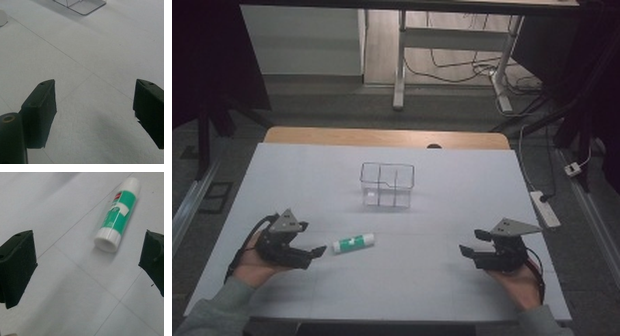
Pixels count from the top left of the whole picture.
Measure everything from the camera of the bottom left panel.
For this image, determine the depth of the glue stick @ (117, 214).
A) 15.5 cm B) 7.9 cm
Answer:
A)
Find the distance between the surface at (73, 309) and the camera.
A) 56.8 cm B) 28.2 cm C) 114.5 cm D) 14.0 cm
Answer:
D)
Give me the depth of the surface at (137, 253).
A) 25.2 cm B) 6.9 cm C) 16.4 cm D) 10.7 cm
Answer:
C)
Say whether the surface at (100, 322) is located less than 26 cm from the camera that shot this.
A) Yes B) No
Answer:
A)
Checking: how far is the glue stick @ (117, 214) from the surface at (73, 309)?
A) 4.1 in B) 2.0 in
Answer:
A)
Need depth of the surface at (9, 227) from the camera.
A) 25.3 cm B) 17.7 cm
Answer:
B)
